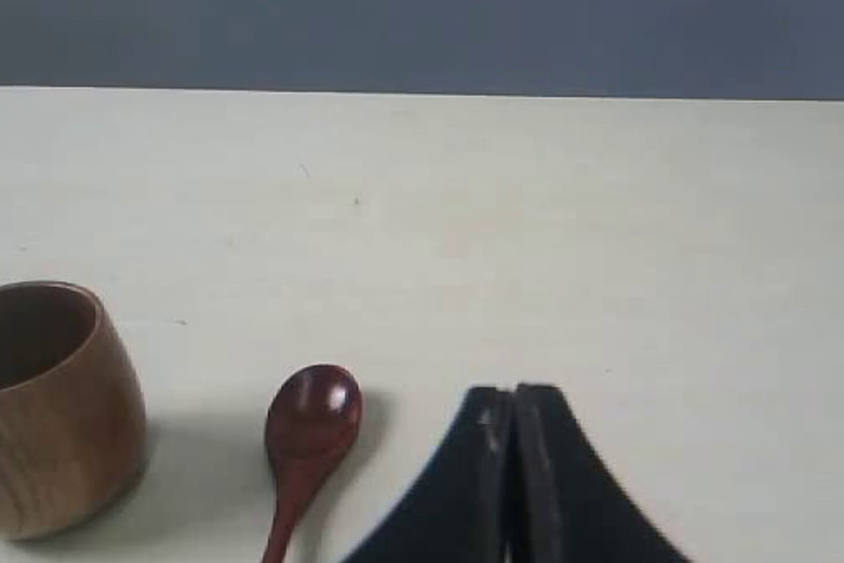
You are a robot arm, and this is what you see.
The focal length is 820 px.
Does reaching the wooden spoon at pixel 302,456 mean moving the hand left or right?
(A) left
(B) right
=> A
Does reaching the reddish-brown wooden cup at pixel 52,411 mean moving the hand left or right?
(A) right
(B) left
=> B
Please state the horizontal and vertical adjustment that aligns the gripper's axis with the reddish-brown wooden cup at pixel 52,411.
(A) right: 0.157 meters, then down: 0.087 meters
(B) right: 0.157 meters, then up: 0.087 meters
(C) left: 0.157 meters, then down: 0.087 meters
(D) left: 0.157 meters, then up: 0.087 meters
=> C
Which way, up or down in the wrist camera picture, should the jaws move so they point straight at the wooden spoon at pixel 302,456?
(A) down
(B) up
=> A
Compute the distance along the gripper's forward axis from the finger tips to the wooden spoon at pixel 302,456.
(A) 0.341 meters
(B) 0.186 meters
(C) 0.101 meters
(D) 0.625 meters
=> B
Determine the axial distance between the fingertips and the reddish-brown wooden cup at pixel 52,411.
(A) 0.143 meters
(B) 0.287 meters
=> A
